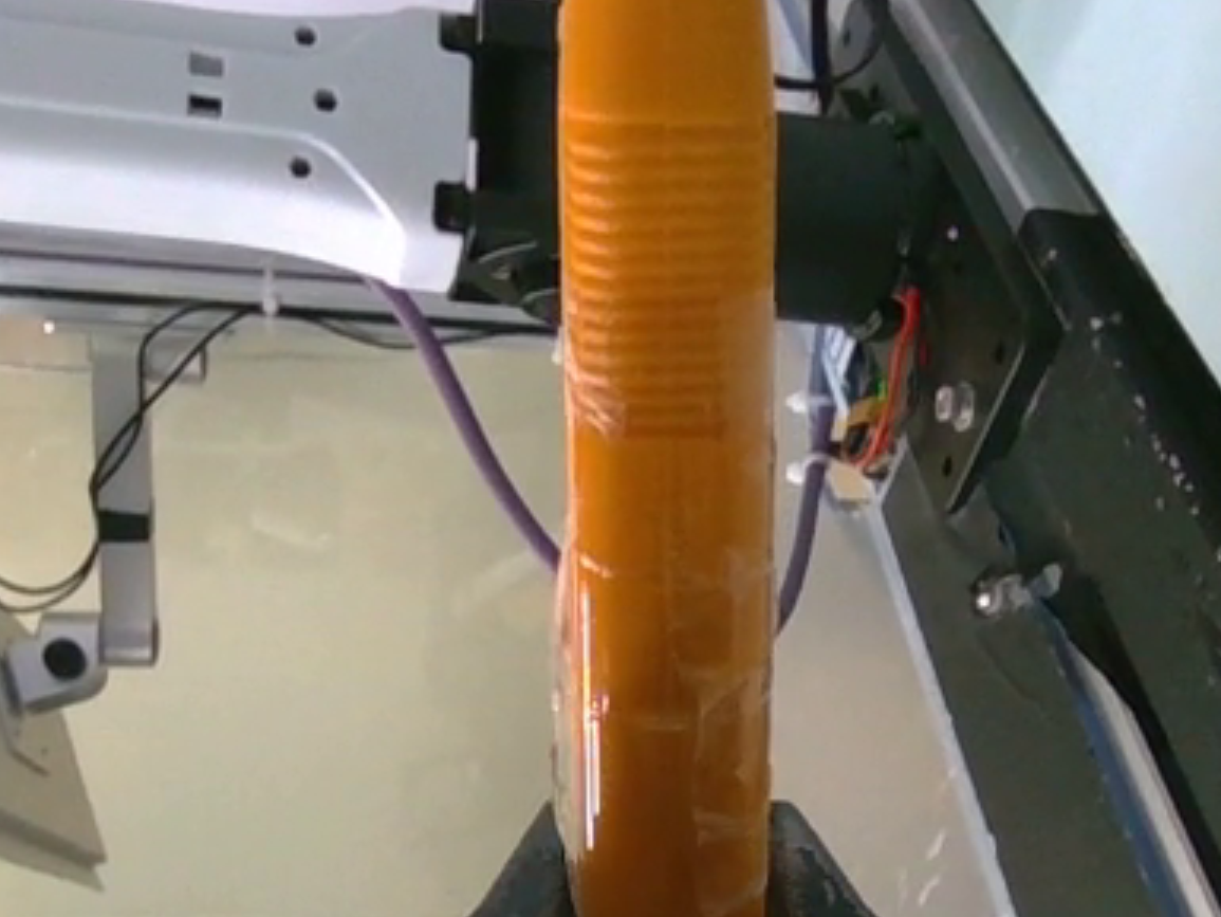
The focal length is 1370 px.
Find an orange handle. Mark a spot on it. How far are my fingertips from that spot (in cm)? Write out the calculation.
Where the fingertips would meet: at (677, 823), depth ~ 14.9 cm
Orange handle: at (667, 99), depth ~ 8.6 cm
Ahead = object depth - fingertip depth = 8.6 - 14.9 = -6.3 cm
Right of the fingertips ~ 0.0 cm
Down from the fingertips ~ -5.3 cm
Total distance = sqrt(ahead**2 + right**2 + down**2) = sqrt((-6.3)**2 + 0.0**2 + (-5.3)**2) = 8.2 cm
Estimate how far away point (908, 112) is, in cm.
42.4
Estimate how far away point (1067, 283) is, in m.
0.348
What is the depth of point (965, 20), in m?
0.431
